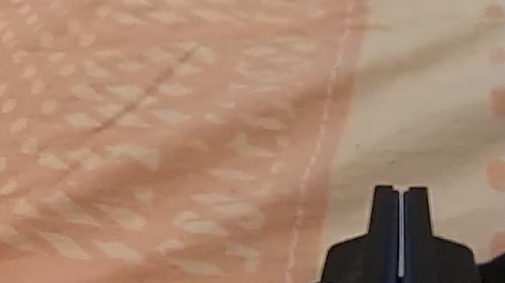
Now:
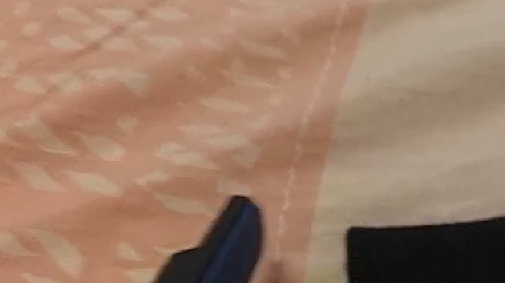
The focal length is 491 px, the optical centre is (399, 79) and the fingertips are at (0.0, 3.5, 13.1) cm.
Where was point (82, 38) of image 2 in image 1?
[96, 116]
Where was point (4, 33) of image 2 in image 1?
[23, 111]
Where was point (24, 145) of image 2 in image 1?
[52, 218]
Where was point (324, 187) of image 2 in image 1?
[323, 246]
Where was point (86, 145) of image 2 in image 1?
[109, 216]
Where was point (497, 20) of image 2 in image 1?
[477, 76]
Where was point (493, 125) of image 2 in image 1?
[475, 178]
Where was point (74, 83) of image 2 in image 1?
[93, 159]
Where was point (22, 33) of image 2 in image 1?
[39, 112]
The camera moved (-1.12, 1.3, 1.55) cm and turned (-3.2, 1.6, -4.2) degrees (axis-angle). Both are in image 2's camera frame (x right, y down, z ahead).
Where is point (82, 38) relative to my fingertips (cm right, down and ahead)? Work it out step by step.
Match in image 1: (96, 116)
Lens distortion: too large to triangulate
Depth by eye ≈ 17.4 cm
Right of the camera ≈ -13.3 cm
Down from the camera ≈ -1.7 cm
From the fingertips = (right, down, depth) − fingertips = (-13.3, -1.7, 17.4) − (0.0, 3.5, 13.1) = (-13.3, -5.2, 4.3) cm
Between the fingers? no
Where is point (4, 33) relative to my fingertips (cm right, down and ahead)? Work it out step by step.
Match in image 1: (23, 111)
Lens distortion: too large to triangulate
Depth by eye ≈ 17.2 cm
Right of the camera ≈ -18.3 cm
Down from the camera ≈ -2.1 cm
From the fingertips = (right, down, depth) − fingertips = (-18.3, -2.1, 17.2) − (0.0, 3.5, 13.1) = (-18.3, -5.6, 4.1) cm
Between the fingers? no
